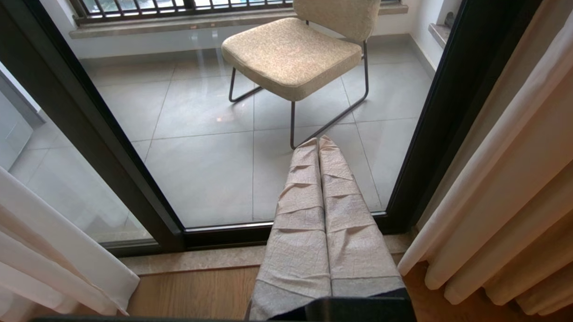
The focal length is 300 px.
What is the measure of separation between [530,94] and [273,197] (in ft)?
2.949

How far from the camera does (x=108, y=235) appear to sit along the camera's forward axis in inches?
44.35

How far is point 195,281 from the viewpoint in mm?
1084

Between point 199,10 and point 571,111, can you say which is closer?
point 571,111

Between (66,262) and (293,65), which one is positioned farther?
(293,65)

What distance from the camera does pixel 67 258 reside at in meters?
0.769

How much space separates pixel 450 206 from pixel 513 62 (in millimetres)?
347

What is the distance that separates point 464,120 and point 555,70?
0.945ft

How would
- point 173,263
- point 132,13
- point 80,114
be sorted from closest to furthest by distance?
point 80,114 < point 173,263 < point 132,13

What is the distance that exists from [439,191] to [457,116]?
0.257 meters

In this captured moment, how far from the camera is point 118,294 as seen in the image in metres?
0.985

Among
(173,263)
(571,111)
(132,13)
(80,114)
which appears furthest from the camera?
(132,13)

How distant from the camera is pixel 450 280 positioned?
3.056ft

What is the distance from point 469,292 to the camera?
88.8cm

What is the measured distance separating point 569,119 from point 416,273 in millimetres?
723

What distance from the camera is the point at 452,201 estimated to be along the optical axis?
727 millimetres

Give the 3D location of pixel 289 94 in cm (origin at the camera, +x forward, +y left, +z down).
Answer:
(119.5, -1.3, -25.2)

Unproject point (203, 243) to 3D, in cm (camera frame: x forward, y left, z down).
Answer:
(115.0, 31.0, 31.5)

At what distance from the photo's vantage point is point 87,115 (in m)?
0.679

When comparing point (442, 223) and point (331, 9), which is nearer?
point (442, 223)

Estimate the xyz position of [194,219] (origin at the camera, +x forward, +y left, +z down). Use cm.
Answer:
(119.5, 35.7, 23.5)

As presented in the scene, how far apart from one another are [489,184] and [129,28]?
5.915ft

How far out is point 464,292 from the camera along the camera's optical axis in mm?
891
